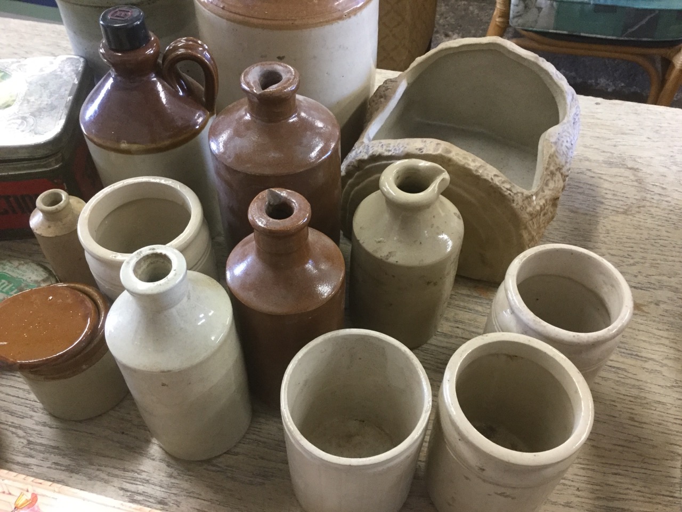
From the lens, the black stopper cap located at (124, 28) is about 618 millimeters away.
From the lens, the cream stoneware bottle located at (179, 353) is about 542 millimeters away.
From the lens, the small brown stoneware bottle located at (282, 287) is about 575 millimeters away.
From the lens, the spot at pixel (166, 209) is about 657 millimeters away.
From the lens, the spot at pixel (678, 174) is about 811 millimeters away.
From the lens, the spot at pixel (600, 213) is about 785 millimeters away.
